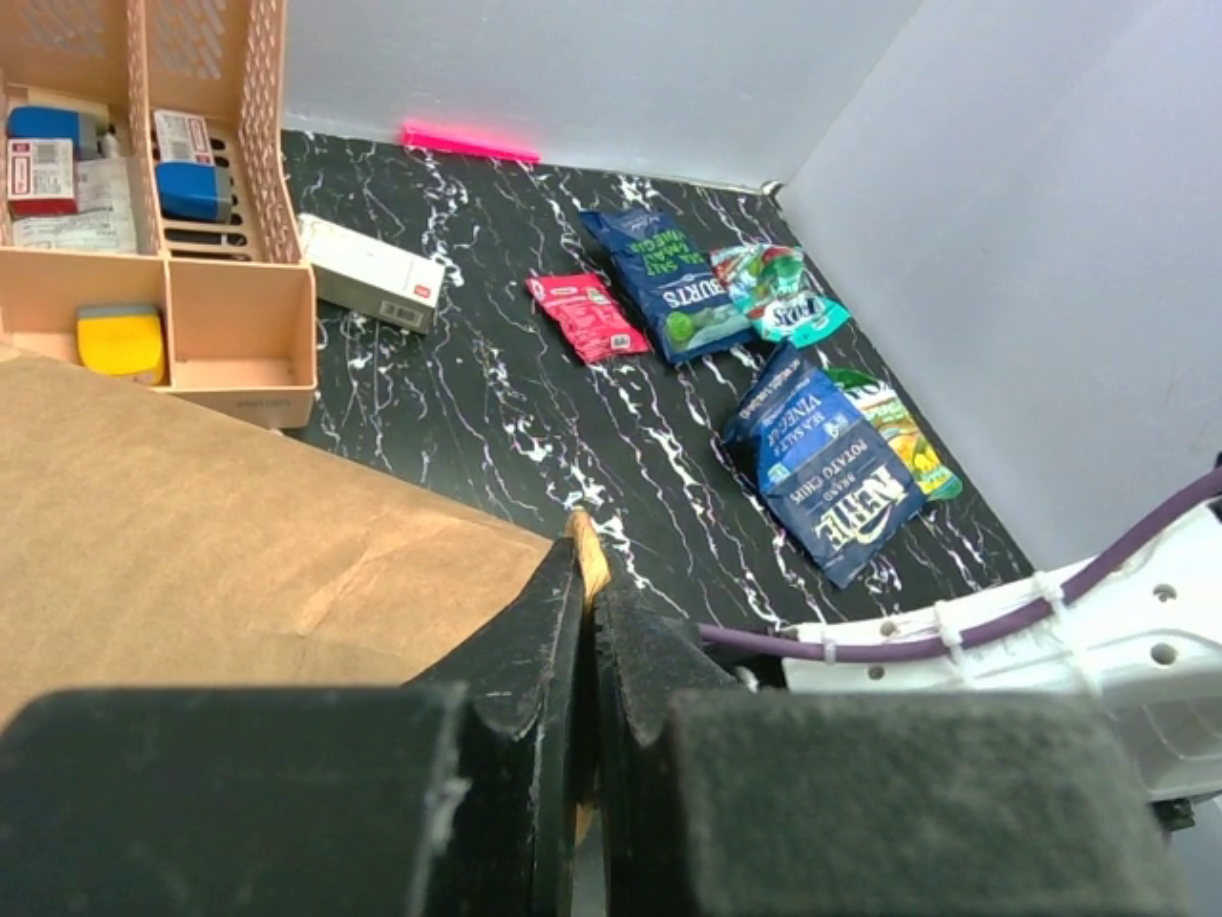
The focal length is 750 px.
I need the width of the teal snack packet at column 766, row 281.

~83 mm

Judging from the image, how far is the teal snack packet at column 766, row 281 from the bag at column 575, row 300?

~236 mm

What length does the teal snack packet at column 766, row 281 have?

~137 mm

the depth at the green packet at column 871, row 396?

~758 mm

